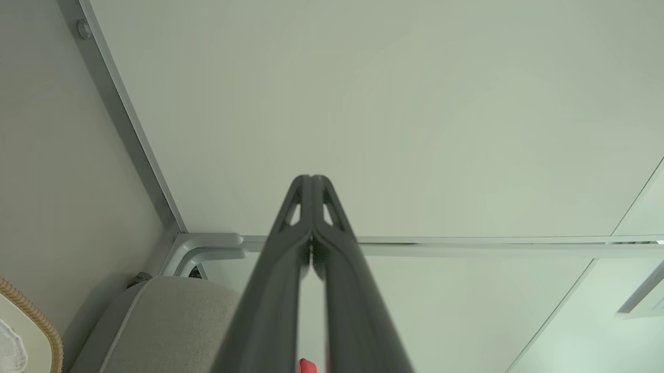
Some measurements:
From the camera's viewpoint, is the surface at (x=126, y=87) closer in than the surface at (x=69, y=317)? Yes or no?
No.
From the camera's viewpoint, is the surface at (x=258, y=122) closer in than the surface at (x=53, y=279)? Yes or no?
No.
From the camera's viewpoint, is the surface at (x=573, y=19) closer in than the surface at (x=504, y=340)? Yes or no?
Yes.
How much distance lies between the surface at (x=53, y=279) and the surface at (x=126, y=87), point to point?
15.7 inches.
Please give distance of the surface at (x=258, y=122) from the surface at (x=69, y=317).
20.1 inches.
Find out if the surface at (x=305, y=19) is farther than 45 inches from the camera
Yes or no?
No.
